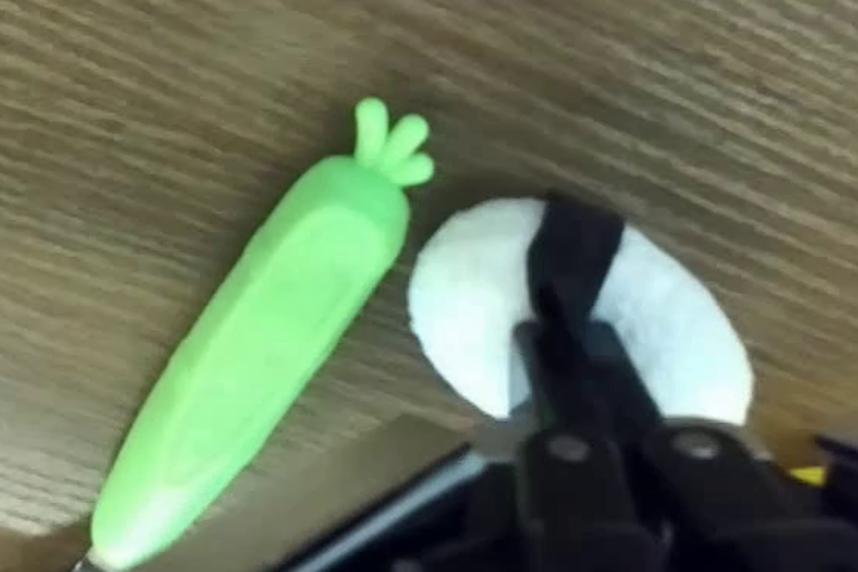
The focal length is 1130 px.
Q: Grasp planning: width of the green handle? Tell me briefly.
A: Probably around 2.1cm.
Q: Give me the depth of the green handle. Tell me briefly.
A: Somewhere near 18.5cm.
